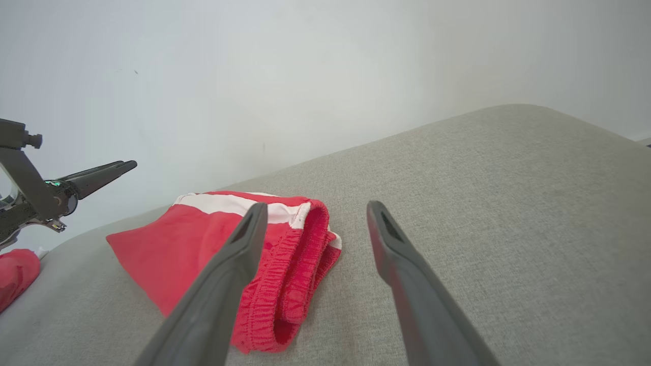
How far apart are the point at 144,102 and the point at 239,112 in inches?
8.44

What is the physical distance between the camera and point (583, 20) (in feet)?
1.389

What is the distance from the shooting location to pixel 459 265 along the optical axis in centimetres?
18.3

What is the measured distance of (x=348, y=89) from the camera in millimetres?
518

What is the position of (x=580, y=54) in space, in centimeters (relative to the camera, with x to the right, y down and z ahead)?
(49.4, -29.1, 45.5)

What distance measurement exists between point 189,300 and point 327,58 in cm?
52.7

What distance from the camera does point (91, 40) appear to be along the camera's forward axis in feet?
1.578

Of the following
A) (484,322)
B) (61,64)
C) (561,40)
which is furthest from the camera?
(61,64)

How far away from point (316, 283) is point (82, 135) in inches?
29.34

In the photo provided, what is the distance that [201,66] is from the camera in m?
0.504

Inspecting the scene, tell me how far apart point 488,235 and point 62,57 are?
0.831m

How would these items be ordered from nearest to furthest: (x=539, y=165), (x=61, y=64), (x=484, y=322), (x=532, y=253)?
(x=484, y=322) → (x=532, y=253) → (x=539, y=165) → (x=61, y=64)

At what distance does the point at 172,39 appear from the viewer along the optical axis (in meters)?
0.479

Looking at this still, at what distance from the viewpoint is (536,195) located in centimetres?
20.9

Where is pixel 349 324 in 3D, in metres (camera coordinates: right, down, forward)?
(0.016, 0.086, 0.176)

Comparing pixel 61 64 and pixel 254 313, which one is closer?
pixel 254 313

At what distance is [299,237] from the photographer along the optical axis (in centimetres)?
20.5

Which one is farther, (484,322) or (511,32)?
(511,32)

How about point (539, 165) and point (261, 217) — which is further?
point (539, 165)

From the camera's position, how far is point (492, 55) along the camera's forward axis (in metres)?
0.470

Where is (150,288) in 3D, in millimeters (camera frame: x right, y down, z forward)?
(-184, 89, 255)

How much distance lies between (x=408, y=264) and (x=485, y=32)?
57.2 cm

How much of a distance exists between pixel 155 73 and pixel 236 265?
2.030 feet
